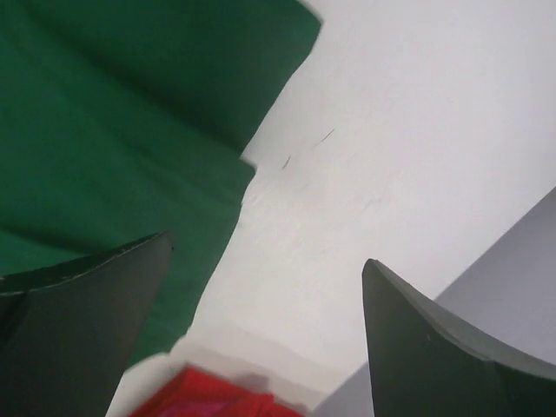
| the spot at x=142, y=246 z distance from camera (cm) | 11.8 |
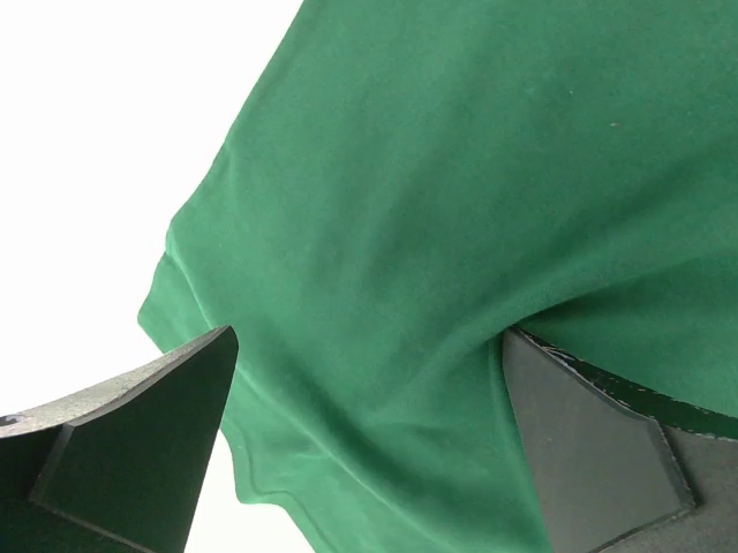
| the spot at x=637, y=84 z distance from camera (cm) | 11.5 |
